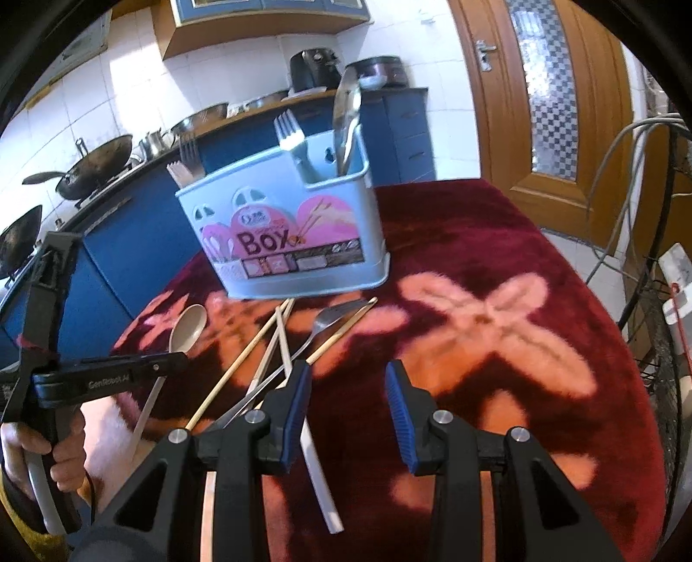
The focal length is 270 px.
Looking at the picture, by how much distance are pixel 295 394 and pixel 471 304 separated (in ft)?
0.530

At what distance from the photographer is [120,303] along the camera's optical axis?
51.9 cm

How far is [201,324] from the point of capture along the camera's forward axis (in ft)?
0.792

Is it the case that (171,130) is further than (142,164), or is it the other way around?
(171,130)

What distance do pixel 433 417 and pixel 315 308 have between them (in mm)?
175

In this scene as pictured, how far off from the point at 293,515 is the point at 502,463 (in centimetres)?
10.9

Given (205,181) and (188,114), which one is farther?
(188,114)

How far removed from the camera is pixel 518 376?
134 mm

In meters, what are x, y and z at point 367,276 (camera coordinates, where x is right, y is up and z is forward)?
(0.020, 0.023, 0.247)

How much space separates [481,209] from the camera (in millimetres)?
324

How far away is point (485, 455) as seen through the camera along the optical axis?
0.064 meters

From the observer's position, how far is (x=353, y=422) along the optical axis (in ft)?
0.475

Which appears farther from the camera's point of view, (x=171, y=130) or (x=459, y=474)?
(x=171, y=130)

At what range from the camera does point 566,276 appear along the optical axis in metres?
0.192

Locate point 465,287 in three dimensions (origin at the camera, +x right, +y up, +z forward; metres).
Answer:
(0.104, 0.012, 0.217)

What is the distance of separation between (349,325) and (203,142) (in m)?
0.680

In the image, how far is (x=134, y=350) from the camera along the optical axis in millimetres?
248

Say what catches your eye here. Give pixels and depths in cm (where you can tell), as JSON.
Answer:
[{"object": "wooden door", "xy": [545, 87]}, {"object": "box", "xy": [286, 242], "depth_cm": 23.0}, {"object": "cloth", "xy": [498, 320], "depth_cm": 17.7}, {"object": "spoon", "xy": [187, 327], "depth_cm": 22.8}]
